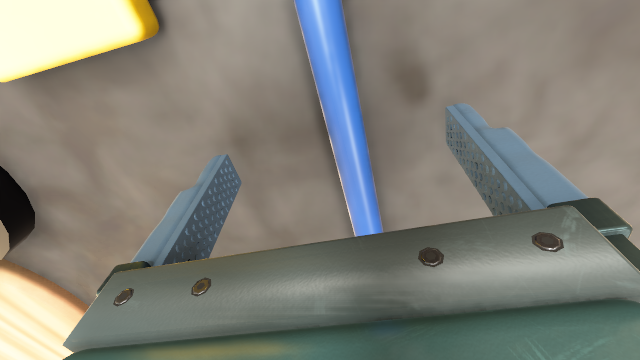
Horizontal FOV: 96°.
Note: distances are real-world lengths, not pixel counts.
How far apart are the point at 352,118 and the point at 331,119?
0.011 meters

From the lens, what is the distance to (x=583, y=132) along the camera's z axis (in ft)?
0.544

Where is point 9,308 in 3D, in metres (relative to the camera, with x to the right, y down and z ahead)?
(-0.291, 0.120, 0.273)

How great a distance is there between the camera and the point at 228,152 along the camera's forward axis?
18.3cm

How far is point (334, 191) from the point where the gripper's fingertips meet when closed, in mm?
52

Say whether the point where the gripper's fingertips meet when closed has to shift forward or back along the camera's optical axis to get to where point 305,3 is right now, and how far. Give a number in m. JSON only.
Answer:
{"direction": "back", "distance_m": 0.033}

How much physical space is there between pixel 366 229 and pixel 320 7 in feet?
0.420

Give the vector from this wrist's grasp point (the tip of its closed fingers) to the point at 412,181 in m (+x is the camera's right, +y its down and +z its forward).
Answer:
(0.053, 0.017, 0.038)

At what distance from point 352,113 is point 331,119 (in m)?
0.011

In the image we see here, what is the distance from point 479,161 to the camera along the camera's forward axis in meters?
0.106

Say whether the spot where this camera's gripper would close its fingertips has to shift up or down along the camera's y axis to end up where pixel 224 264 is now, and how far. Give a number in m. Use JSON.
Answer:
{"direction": "down", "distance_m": 0.037}

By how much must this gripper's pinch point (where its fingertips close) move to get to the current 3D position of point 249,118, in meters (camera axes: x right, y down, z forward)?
(-0.048, -0.019, 0.017)

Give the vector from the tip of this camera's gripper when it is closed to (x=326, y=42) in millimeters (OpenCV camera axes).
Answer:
(-4, -43, -26)

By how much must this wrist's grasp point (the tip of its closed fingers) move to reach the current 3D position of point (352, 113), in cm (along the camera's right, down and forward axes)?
(0.9, -1.7, -0.6)

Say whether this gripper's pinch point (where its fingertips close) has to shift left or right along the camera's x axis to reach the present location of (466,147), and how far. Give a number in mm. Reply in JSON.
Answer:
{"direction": "right", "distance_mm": 51}

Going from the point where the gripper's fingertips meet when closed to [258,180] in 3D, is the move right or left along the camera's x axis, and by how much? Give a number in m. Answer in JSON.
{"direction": "left", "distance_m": 0.048}

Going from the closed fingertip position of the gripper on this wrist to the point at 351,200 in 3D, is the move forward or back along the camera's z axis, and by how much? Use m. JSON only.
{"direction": "forward", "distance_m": 0.027}

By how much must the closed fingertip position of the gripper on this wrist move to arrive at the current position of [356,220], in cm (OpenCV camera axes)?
(1.7, 4.3, 3.6)

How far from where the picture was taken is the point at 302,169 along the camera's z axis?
188mm

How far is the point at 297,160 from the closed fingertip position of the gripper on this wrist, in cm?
3.9
